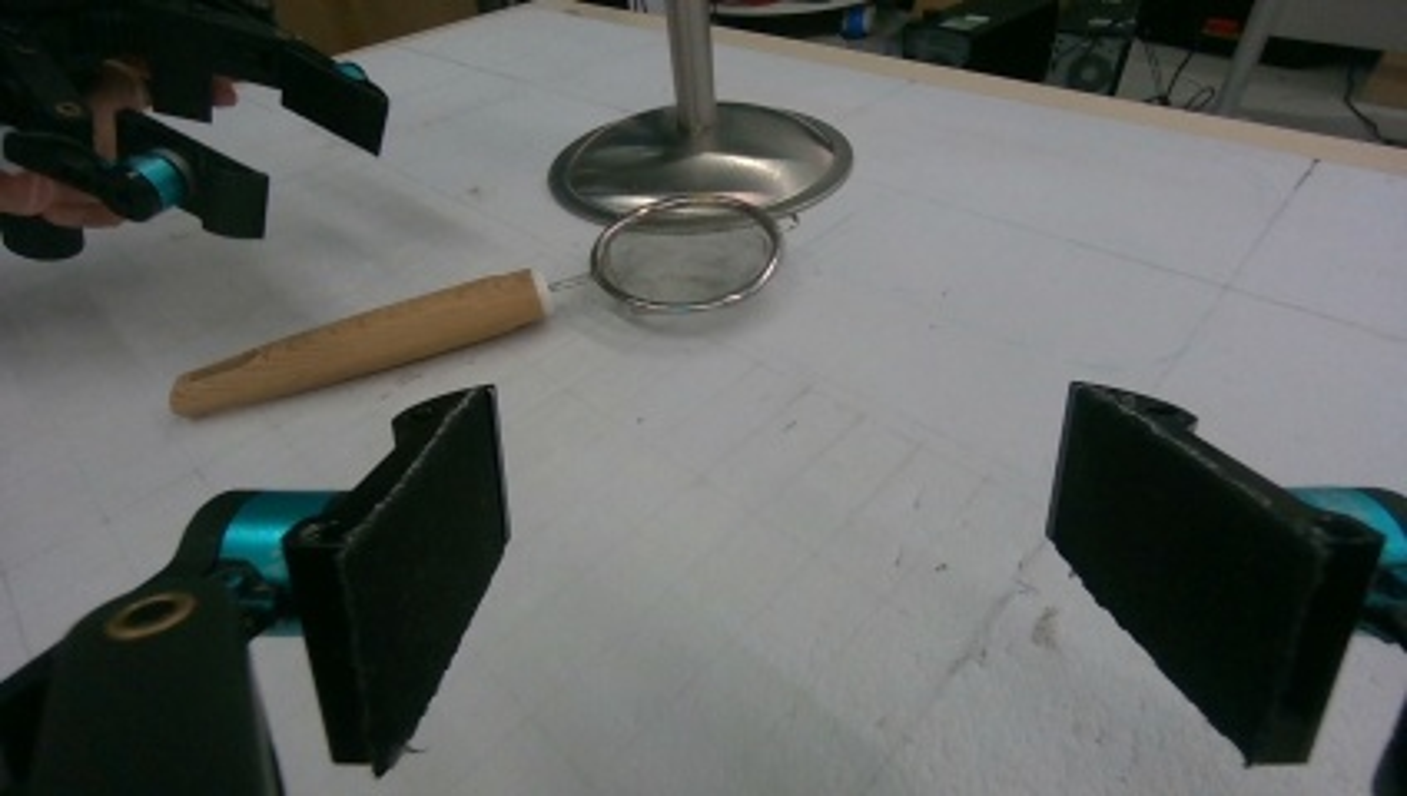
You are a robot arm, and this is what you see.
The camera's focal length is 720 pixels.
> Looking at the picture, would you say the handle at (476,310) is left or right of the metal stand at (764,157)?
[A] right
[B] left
[B] left
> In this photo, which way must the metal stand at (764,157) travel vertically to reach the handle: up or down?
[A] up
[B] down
[B] down
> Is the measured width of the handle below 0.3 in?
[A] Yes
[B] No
[B] No
